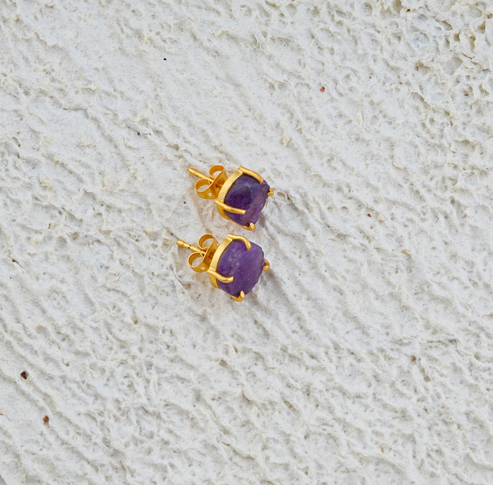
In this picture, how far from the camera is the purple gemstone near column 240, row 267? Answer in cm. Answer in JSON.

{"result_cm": 13.4}

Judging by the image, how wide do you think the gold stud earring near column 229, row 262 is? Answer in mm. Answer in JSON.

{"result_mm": 9}

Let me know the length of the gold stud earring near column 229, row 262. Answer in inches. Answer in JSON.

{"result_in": 0.6}

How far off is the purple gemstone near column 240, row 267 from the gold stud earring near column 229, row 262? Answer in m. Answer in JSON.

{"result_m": 0.002}

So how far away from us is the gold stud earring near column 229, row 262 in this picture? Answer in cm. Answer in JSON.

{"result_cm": 13.4}

